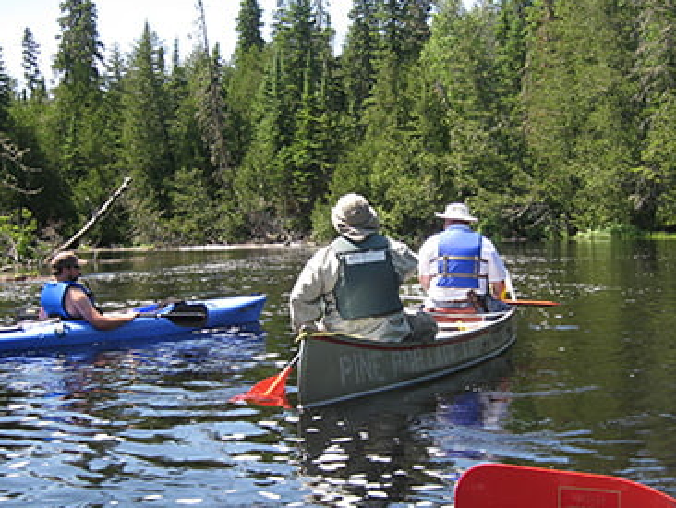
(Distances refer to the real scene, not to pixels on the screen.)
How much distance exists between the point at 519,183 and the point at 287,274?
24013 millimetres

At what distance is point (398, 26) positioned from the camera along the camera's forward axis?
218ft

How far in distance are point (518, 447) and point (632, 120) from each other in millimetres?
42622

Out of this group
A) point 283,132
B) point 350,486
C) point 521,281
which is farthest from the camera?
point 283,132

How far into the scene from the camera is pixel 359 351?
828 cm

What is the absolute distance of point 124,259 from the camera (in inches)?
1595

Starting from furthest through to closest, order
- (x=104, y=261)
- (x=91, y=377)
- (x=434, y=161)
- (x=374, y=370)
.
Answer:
(x=434, y=161), (x=104, y=261), (x=91, y=377), (x=374, y=370)

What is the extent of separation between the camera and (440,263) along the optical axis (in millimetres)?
10658

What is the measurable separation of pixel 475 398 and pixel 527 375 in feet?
3.93

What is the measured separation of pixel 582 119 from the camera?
47765 millimetres

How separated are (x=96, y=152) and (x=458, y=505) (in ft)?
214

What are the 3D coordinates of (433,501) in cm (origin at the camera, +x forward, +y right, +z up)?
(545, 60, -157)

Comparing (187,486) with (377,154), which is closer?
(187,486)

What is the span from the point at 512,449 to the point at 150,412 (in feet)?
11.6

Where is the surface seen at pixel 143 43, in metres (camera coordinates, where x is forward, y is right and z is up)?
(66.52, -14.39, 15.58)

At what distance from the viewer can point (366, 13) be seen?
68.1 m

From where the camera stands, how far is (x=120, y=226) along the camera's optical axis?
2191 inches

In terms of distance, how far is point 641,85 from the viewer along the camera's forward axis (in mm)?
46528

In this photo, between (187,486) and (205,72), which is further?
(205,72)

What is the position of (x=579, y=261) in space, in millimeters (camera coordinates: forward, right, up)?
(27822, 7787, -235)

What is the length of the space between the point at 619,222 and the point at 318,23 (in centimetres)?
4050

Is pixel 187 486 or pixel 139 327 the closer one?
pixel 187 486

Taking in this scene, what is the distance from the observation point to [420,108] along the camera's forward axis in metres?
51.5
